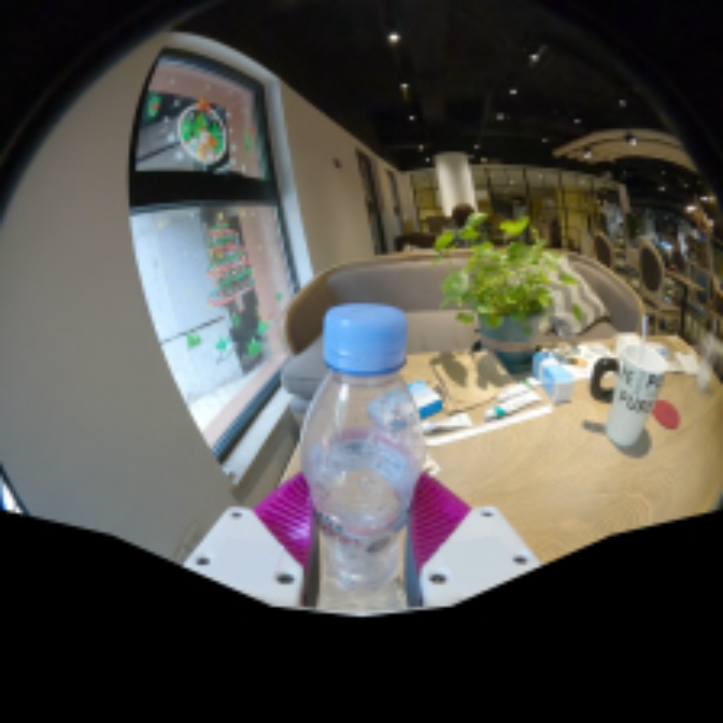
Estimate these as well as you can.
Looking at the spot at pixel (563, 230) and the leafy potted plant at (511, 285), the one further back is the spot at pixel (563, 230).
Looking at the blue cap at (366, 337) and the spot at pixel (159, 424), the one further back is the spot at pixel (159, 424).
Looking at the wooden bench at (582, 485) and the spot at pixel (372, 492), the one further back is the wooden bench at (582, 485).
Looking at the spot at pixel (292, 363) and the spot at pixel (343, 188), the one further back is the spot at pixel (343, 188).
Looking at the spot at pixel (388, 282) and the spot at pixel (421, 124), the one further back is the spot at pixel (421, 124).
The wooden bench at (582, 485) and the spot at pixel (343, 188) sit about 2936 millimetres from each other.
